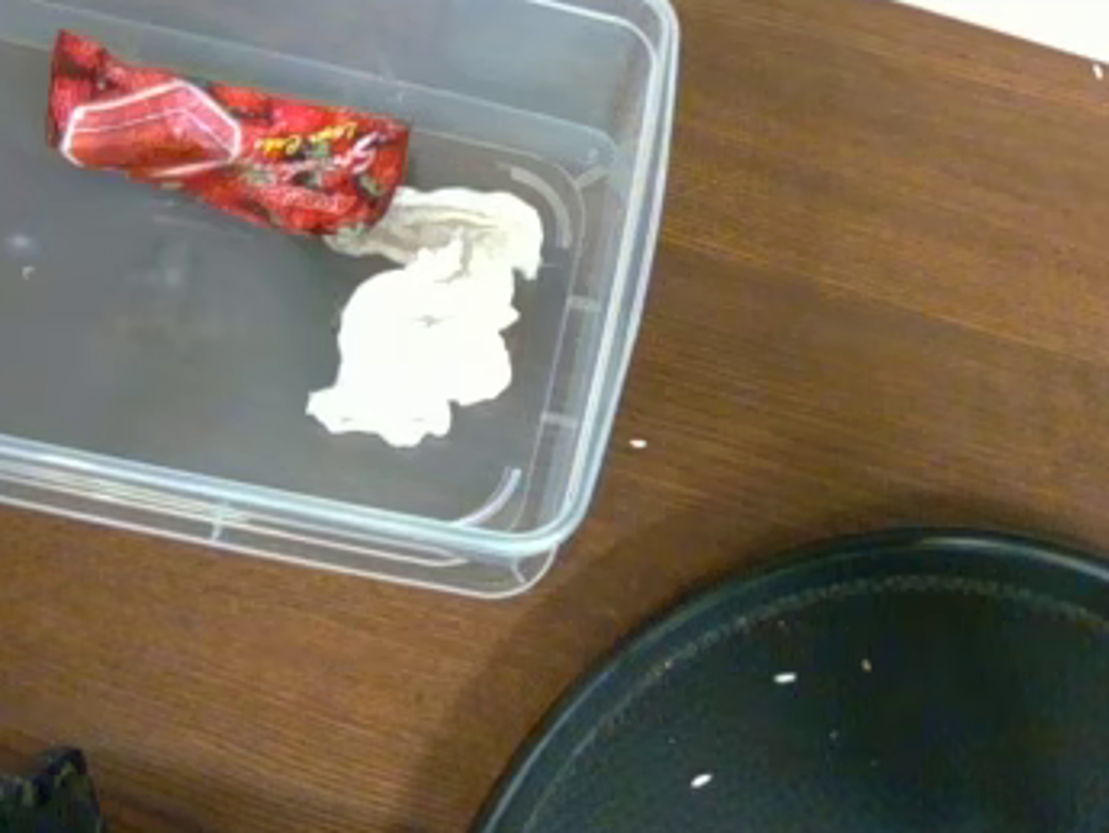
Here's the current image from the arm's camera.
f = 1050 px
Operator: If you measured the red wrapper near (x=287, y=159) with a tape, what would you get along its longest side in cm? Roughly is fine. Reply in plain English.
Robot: Around 13 centimetres, longest side.
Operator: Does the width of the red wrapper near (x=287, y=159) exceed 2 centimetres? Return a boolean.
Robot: true
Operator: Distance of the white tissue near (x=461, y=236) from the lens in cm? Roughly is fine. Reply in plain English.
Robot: I'd estimate 37 centimetres.
